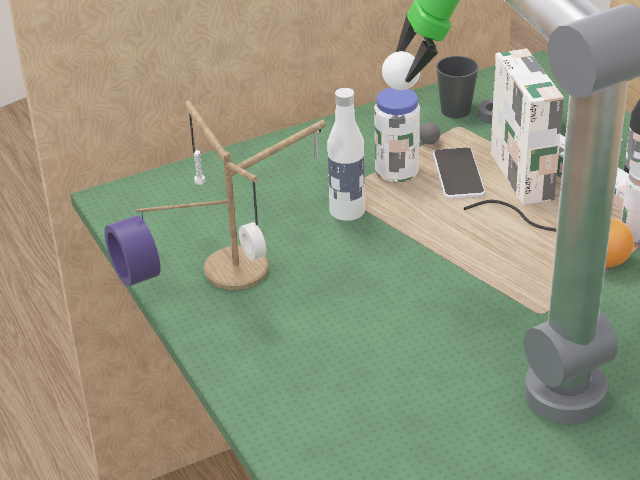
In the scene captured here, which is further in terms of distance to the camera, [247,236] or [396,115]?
[396,115]

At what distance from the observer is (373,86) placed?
107.93 inches

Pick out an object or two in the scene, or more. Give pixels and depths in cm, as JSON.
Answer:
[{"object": "jar", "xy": [397, 135], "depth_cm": 229.7}, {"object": "ball", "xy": [429, 133], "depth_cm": 242.9}]

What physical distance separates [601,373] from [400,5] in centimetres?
102.0

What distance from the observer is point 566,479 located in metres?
1.803

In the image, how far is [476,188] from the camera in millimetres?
2327

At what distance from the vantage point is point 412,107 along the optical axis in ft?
7.476

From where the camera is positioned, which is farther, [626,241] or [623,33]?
[626,241]

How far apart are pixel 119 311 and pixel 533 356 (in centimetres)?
111.9

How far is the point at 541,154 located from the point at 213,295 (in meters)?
0.590

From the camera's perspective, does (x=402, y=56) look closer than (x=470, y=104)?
Yes

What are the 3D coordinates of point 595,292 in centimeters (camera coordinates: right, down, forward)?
(36.1, 6.9, 177.6)

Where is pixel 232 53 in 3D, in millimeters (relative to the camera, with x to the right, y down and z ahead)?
(-164, -349, 2538)

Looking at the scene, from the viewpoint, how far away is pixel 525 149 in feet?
7.339

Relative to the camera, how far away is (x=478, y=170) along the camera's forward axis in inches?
93.41

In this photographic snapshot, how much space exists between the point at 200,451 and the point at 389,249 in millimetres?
1051

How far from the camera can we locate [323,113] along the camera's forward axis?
2718 mm

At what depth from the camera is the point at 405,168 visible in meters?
2.340
